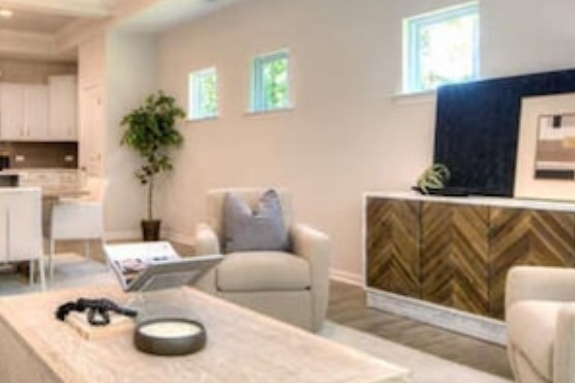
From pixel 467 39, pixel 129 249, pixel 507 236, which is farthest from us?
pixel 467 39

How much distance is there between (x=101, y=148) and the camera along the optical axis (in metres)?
6.98

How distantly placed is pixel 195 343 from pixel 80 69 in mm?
6602

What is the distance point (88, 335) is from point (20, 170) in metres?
6.99

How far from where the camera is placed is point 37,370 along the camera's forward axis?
5.44 ft

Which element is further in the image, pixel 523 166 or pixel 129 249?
pixel 523 166

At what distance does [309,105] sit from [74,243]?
3174 millimetres

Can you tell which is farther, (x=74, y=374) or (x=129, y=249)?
(x=129, y=249)

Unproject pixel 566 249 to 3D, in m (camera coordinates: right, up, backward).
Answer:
(1.40, -0.28, -3.35)

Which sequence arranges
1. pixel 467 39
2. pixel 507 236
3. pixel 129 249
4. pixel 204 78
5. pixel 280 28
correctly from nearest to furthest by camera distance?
pixel 129 249
pixel 507 236
pixel 467 39
pixel 280 28
pixel 204 78

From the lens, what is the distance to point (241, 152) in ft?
20.0

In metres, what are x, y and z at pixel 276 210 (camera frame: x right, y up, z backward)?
(-0.10, -0.12, -3.70)

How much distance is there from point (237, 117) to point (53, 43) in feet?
12.1

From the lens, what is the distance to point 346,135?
16.2 feet

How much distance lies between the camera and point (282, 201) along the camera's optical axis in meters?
3.83

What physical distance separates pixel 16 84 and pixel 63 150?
1276 millimetres

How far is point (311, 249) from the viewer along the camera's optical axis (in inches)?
137

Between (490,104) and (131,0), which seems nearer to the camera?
(490,104)

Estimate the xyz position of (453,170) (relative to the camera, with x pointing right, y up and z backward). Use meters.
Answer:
(1.08, 0.16, -4.18)

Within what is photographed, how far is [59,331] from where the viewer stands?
1.87 m

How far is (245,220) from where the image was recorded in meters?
3.63

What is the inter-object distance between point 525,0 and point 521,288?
201 centimetres

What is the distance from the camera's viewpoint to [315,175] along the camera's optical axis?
523 centimetres
